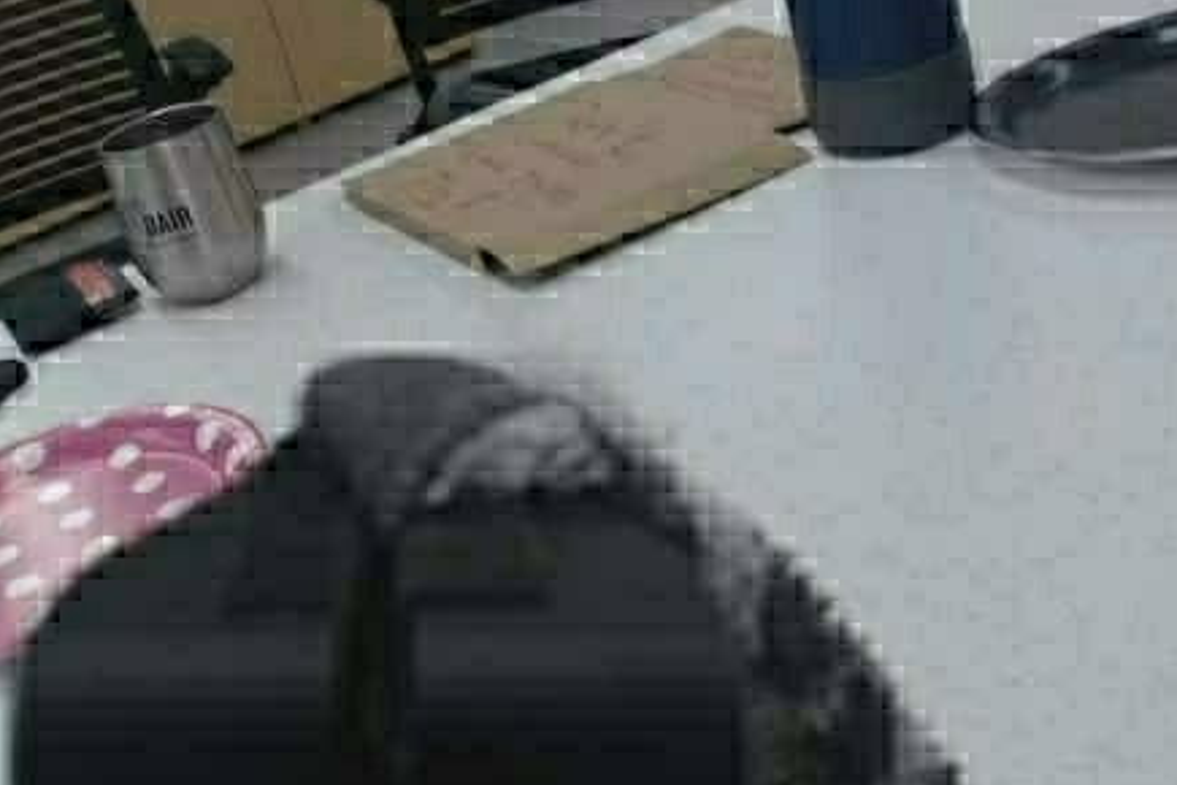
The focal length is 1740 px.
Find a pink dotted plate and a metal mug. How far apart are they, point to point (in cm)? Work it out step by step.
Pink dotted plate: pixel (17, 529), depth ≈ 79.5 cm
Metal mug: pixel (185, 201), depth ≈ 94.9 cm
Difference across the image ≈ 17.0 cm
Depth difference = 94.9 - 79.5 = 15.4 cm
Total distance = sqrt(difference across the image^2 + depth difference^2) = sqrt(17.0^2 + 15.4^2) = 22.9 cm
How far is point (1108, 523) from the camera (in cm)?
56.6
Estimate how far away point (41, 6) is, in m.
1.819
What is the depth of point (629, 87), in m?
1.075
